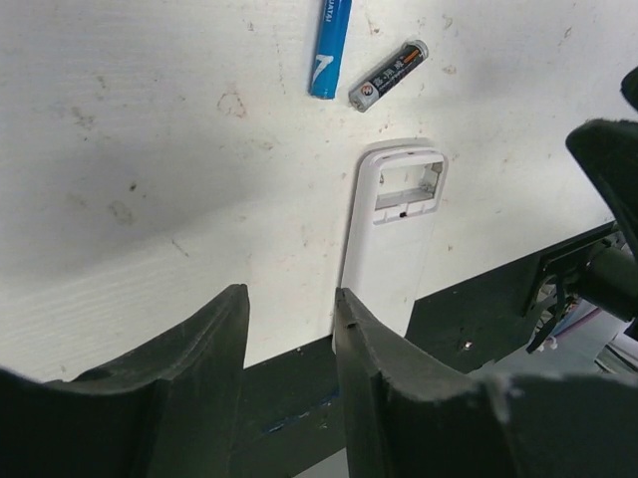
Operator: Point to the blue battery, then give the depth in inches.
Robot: 330,46, 6.7 inches
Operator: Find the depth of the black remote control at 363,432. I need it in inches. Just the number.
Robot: not in this picture
